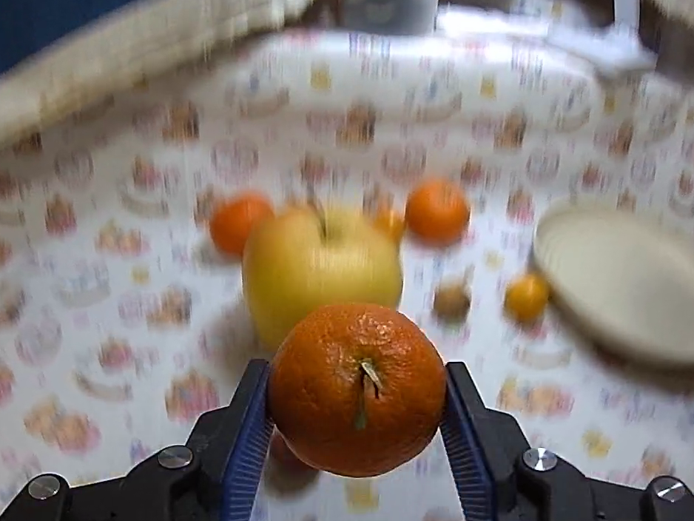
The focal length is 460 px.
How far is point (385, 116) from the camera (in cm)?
33.2
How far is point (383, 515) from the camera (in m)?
0.181
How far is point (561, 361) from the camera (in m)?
0.262
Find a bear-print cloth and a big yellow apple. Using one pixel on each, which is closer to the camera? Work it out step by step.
Bear-print cloth: at (56, 320), depth ~ 25.8 cm
Big yellow apple: at (307, 259), depth ~ 21.6 cm
Compare the depths: 21.6 < 25.8
Closer: big yellow apple
